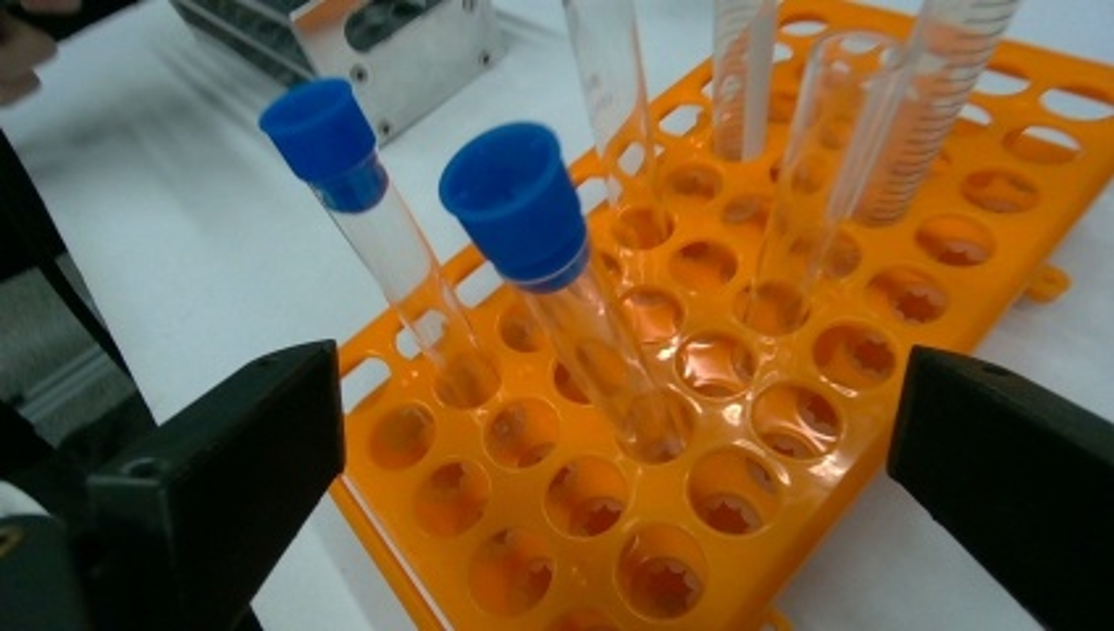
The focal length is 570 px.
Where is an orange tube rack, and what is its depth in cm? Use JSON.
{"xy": [526, 532], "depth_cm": 12.5}
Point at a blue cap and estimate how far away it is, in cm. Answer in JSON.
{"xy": [508, 193], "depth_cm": 7.2}
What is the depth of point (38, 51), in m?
0.31
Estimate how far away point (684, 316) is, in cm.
14.9
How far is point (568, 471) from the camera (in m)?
0.13
